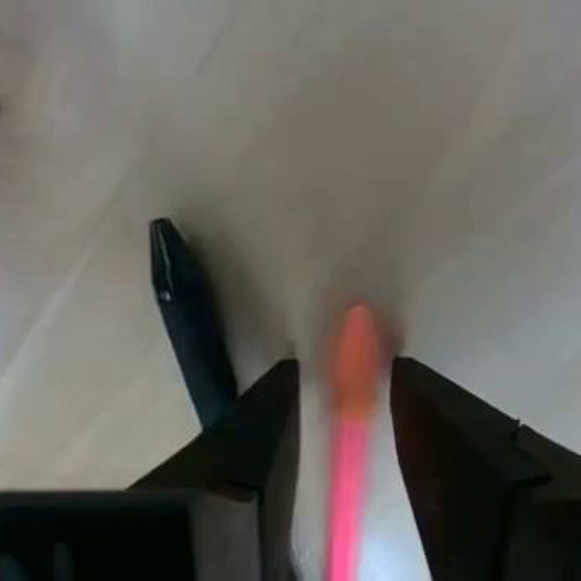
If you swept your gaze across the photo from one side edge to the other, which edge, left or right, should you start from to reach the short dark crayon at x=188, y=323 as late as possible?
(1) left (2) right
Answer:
2
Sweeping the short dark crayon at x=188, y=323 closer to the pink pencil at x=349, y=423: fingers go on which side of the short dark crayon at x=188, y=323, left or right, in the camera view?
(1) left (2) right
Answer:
1
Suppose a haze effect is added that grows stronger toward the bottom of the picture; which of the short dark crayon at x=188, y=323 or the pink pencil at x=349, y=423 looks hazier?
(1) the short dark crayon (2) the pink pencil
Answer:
2
